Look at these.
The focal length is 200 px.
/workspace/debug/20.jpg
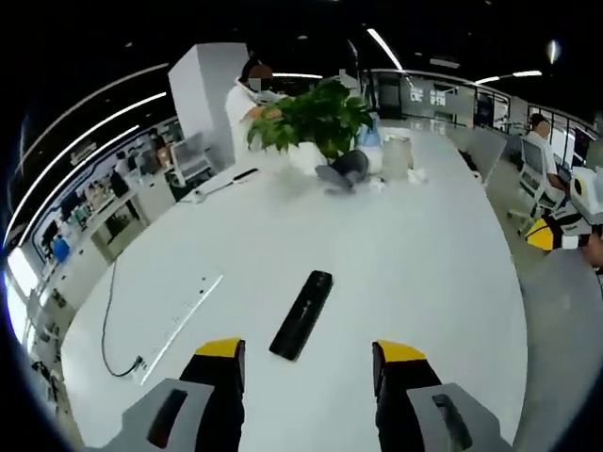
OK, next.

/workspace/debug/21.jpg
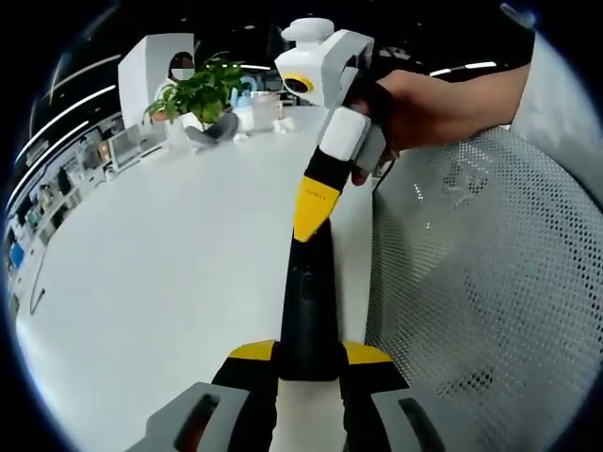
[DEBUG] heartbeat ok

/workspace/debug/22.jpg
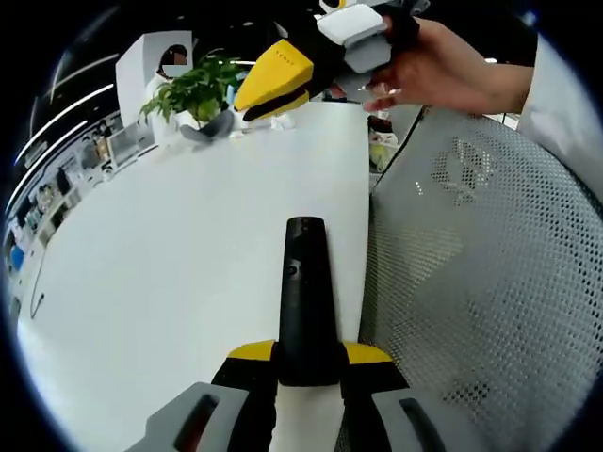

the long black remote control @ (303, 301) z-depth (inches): 4.7
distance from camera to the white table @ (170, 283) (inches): 6.1
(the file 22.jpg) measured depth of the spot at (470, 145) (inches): 4.1
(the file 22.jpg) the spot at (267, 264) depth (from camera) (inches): 6.8
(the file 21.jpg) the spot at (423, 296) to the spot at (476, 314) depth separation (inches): 1.9
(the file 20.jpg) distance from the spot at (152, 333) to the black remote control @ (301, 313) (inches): 12.3
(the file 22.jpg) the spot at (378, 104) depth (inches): 5.5
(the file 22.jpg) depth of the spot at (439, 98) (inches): 4.3
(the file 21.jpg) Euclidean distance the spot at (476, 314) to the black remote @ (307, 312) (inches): 4.6
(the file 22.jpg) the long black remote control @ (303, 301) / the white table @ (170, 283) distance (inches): 5.4
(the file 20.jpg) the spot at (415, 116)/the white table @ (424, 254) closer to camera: white table @ (424, 254)
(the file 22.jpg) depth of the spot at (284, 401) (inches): 3.7
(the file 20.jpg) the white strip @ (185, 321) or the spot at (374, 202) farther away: spot at (374, 202)
